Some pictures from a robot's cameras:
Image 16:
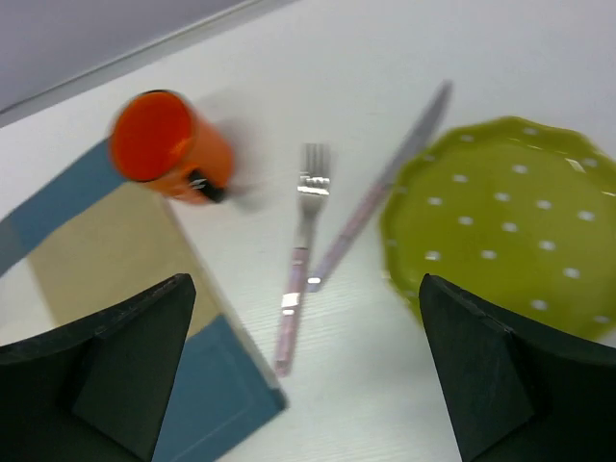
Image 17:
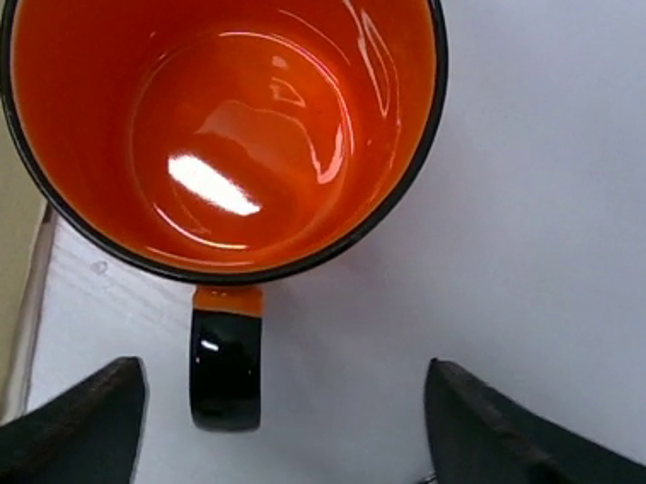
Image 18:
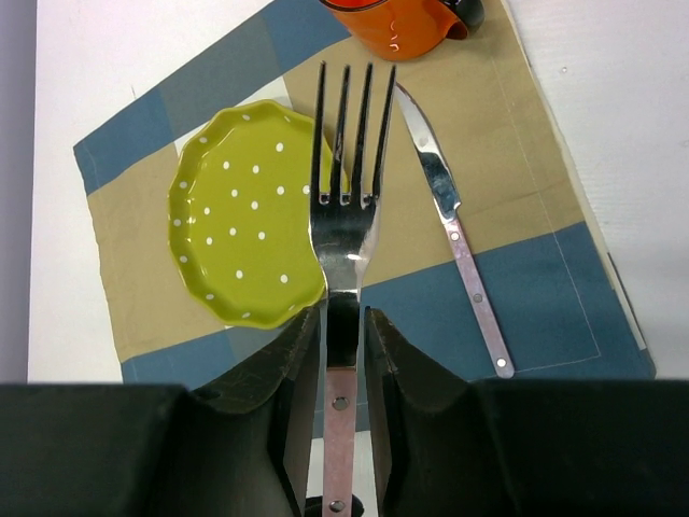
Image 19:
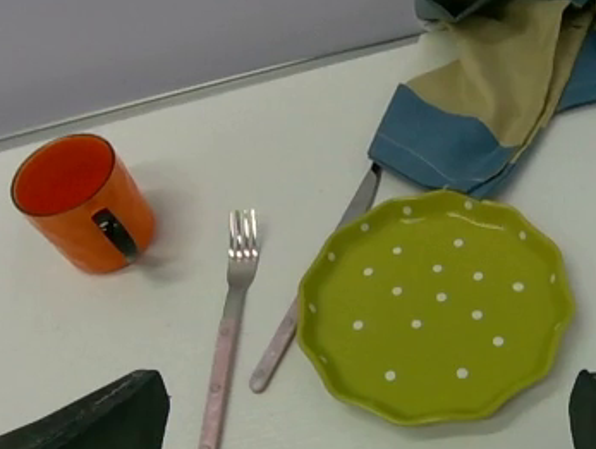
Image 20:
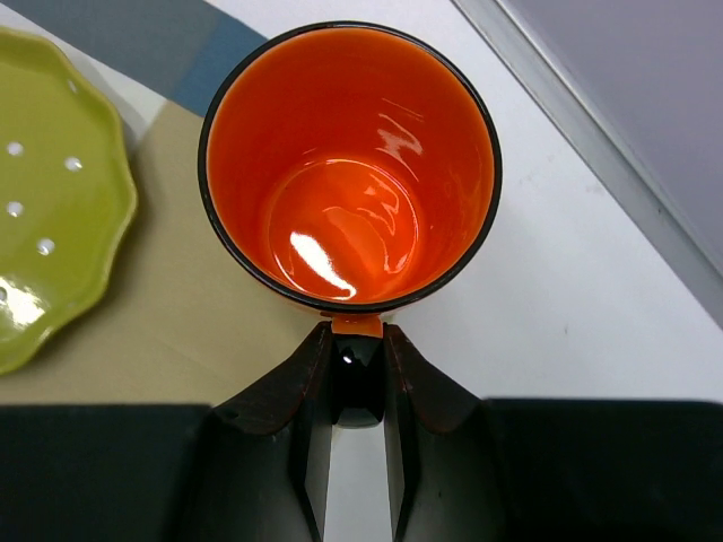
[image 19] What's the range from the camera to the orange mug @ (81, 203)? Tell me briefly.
0.527 metres or so.
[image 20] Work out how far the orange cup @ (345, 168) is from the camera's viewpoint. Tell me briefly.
About 0.174 metres.
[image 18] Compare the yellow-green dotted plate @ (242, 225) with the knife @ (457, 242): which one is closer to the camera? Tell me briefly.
Pretty sure it's the knife.
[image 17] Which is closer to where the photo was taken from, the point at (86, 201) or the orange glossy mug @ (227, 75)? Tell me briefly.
The point at (86, 201) is in front.
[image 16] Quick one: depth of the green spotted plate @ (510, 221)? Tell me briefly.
The green spotted plate @ (510, 221) sits about 0.311 metres away.
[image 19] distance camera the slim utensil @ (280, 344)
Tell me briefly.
The slim utensil @ (280, 344) sits about 0.495 metres away.
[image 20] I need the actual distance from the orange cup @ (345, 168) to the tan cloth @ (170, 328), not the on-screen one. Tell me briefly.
They're about 0.139 metres apart.
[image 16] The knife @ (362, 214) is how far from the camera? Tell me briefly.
0.351 metres or so.
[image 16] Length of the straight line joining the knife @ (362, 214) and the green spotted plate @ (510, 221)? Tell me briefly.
~0.124 metres
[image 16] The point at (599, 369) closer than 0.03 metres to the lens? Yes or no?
no
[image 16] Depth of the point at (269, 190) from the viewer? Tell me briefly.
The camera is 0.381 metres from the point at (269, 190).
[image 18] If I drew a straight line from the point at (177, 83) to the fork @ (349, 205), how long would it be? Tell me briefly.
Somewhere around 0.366 metres.
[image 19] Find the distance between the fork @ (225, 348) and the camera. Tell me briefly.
About 0.505 metres from the camera.
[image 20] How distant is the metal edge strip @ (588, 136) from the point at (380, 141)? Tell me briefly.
About 0.217 metres, straight-line.
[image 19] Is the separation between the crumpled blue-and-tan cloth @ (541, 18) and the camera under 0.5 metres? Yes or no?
no
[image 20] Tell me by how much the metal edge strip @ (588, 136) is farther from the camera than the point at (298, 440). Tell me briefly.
Just about 0.246 metres.
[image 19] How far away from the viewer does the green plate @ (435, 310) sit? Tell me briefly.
It's 0.474 metres away.
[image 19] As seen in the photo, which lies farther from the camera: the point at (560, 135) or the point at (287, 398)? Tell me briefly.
The point at (560, 135) sits farther back.
